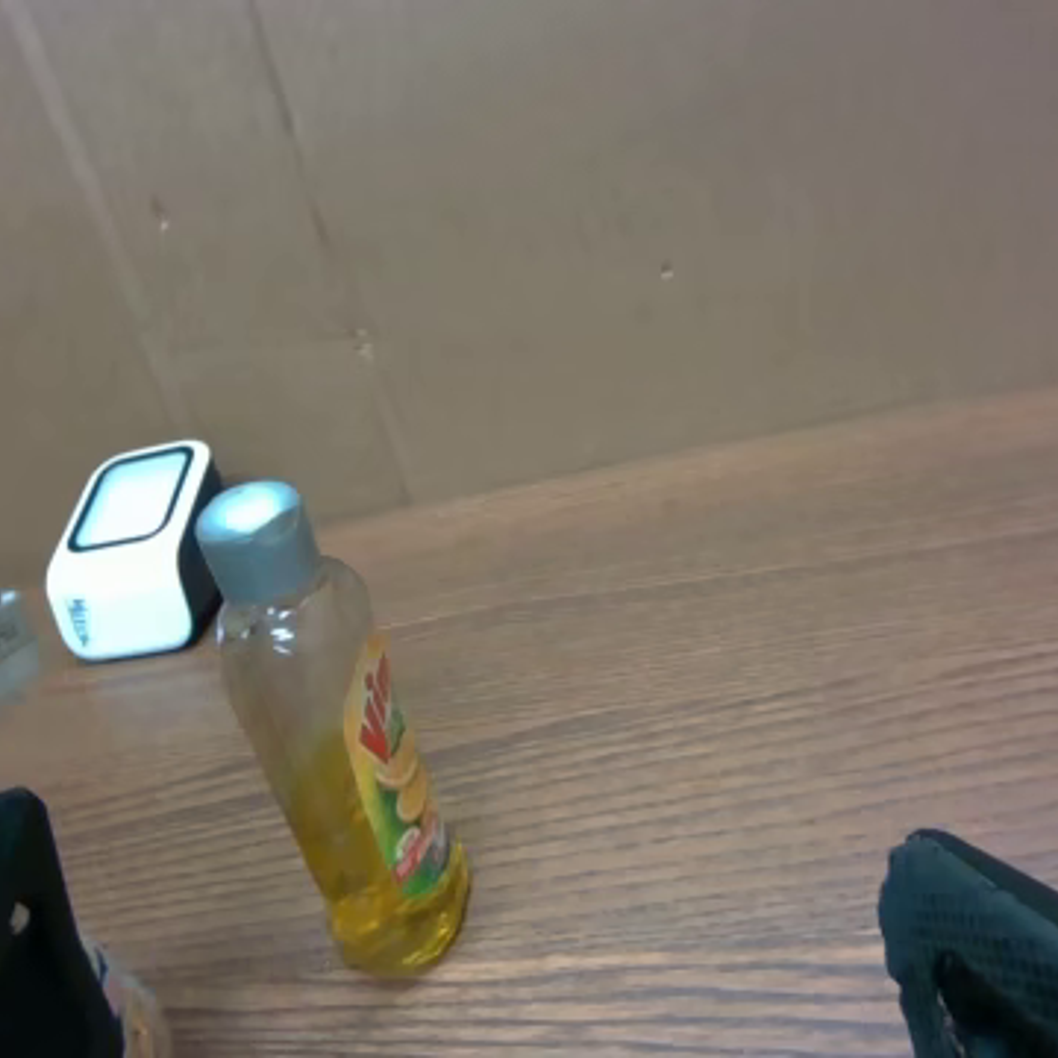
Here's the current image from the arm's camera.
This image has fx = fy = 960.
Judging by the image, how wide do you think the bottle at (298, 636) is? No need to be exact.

The real-world width of the bottle at (298, 636) is close to 2 inches.

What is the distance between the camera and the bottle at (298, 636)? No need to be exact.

The bottle at (298, 636) is at a depth of 11 inches.

